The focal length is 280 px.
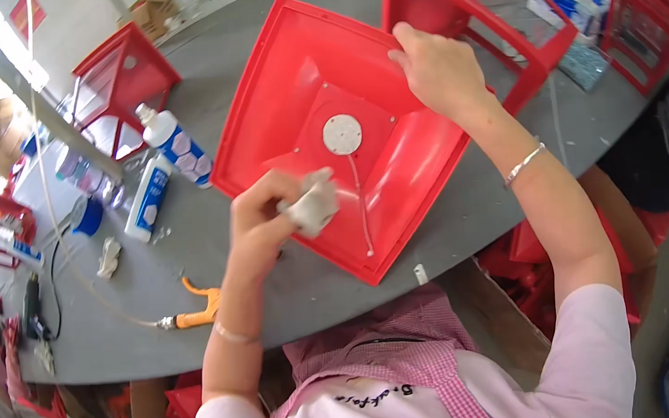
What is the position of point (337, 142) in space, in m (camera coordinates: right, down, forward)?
(0.004, -0.093, 0.392)

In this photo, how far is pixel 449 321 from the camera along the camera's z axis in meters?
0.474

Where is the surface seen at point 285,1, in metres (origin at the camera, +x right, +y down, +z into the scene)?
(-0.066, -0.267, 0.289)

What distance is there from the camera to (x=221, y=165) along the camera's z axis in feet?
1.315

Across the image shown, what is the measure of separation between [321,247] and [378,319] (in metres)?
0.288

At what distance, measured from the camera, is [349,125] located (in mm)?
380

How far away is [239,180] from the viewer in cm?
43.5

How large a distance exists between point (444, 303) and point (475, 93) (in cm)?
41.5

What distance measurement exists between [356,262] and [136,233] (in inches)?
17.64

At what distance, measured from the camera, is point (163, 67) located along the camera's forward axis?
0.679 m

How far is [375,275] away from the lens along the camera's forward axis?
1.243ft

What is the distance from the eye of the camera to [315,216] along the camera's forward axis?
0.270 meters

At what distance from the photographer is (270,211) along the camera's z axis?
29.9cm

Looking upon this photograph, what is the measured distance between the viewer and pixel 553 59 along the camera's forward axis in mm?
256

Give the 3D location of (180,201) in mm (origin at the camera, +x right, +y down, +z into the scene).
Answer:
(-322, -10, 528)
